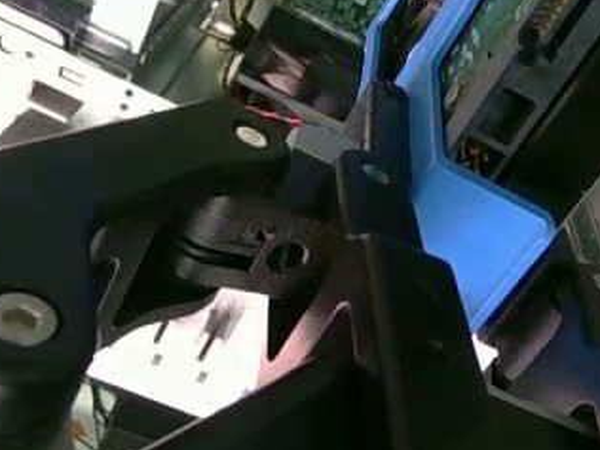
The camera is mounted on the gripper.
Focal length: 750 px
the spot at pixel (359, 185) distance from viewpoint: 11.6 centimetres
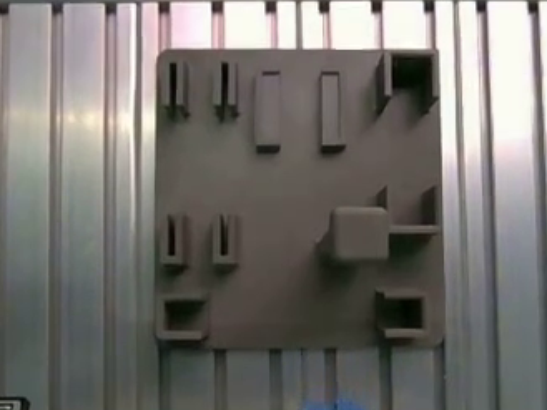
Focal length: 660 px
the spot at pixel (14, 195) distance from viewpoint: 48.9 centimetres
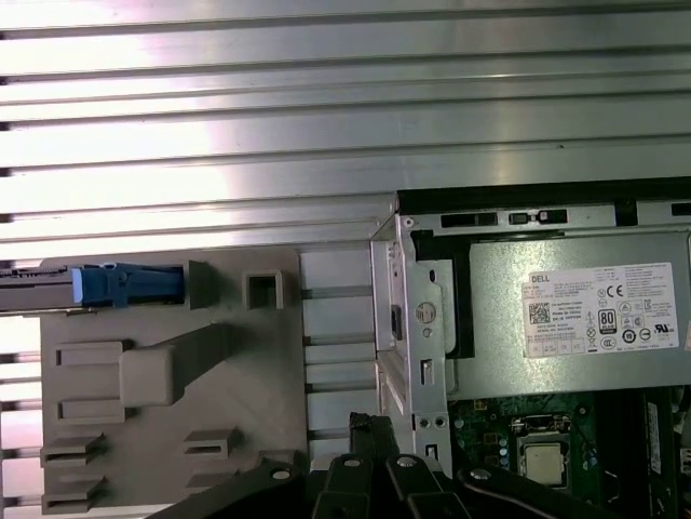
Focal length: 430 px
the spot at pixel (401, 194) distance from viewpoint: 19.5 centimetres
